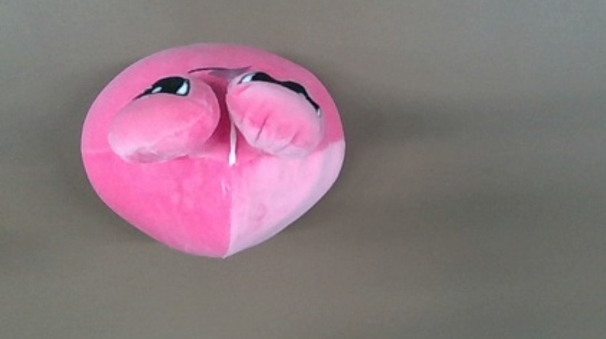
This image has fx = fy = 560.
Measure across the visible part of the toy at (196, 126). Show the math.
Actual size ≈ 14.9 cm
Endpoints: (134, 64), (291, 221)
Size in the image = √((291 - 134)² + (221 - 64)²) = 222 px
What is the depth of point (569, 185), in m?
0.51
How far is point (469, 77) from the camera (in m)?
0.47
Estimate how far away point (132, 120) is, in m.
0.27
